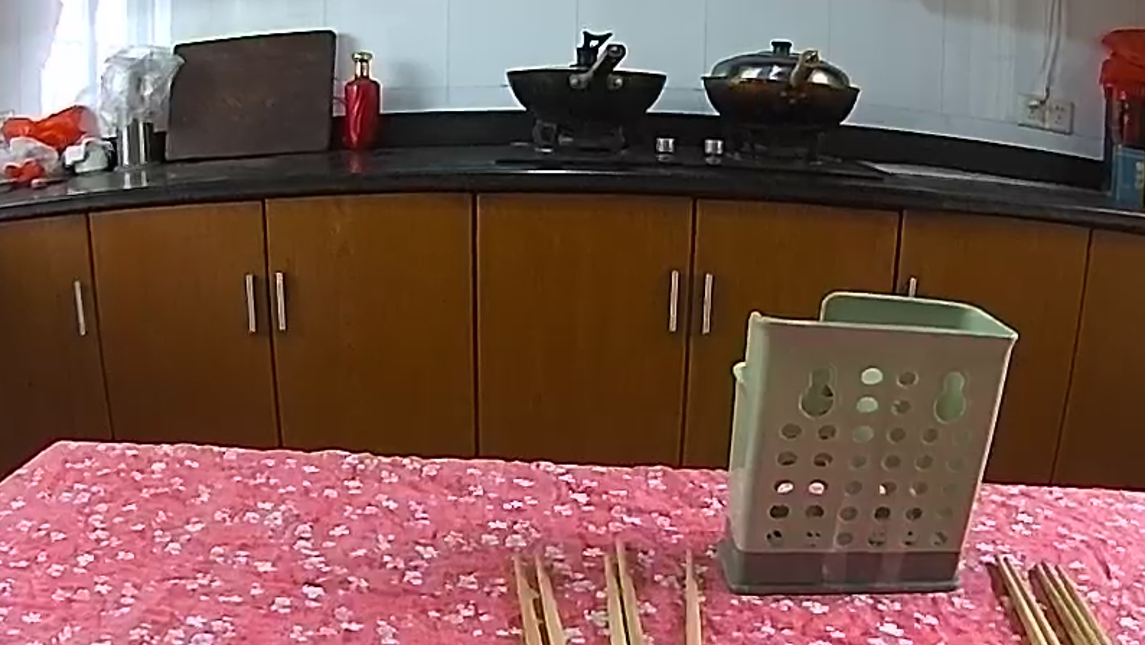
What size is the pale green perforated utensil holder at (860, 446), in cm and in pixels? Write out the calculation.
Real span ≈ 15.9 cm
Edge pixels: (854, 593), (882, 297)
Span in pixels = √((882 - 854)² + (593 - 297)²) = 297 px
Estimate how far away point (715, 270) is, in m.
1.554
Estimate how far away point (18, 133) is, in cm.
181.1
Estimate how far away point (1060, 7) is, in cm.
186.6
